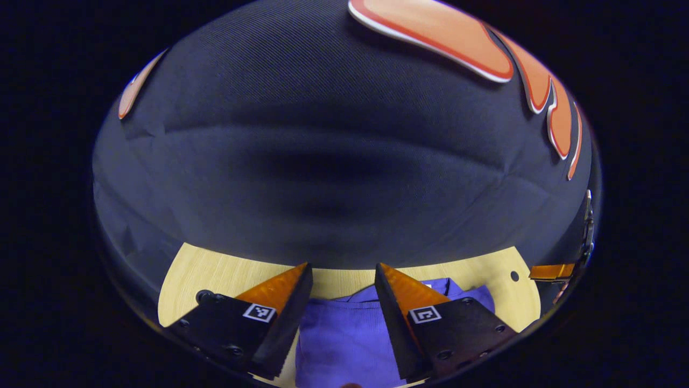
1. How far apart are the point at (333, 309) and the point at (345, 156) in real space, point to point? No need to be exact.
12 inches
2. How far into the scene is the point at (430, 161), counting from the camera? No need to be exact.
5 inches
3. In this picture, how far from the camera is the point at (419, 242)? No need to be exact.
10 inches
4. i need the depth for the point at (299, 297)
No need to be exact.
4 inches
5. Does the point at (345, 156) lie farther from the camera than the point at (226, 300)? Write 1 for yes and 0 for no.
1
6. What's the distance between the point at (353, 283) and the point at (226, 300)? No need to be exact.
12 inches
7. How far is the point at (353, 283) from me, looking through this camera? No need to be exact.
13 inches
8. How far from the camera would you say the point at (333, 309) is? No need to be exact.
10 inches
